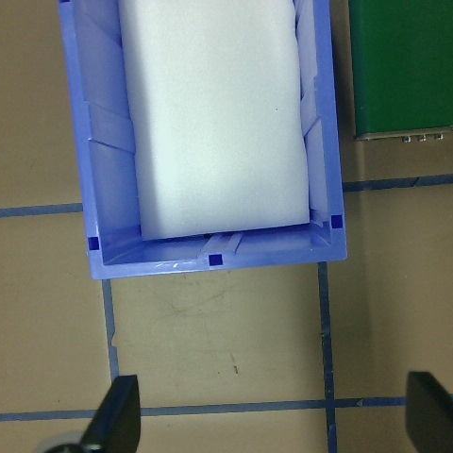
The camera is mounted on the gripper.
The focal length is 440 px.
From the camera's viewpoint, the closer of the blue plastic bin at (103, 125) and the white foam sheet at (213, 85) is the blue plastic bin.
